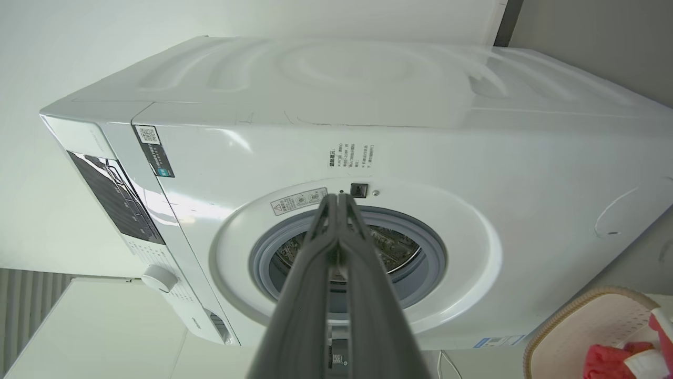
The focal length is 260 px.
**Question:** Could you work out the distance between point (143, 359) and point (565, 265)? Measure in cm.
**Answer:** 152.0 centimetres

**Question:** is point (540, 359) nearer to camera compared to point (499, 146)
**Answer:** No

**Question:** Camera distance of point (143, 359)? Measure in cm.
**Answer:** 108.7 centimetres

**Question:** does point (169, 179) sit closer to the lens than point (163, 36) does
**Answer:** Yes

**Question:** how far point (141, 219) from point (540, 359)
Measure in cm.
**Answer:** 71.2 centimetres

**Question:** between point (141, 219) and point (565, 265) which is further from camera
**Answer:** Point (565, 265)

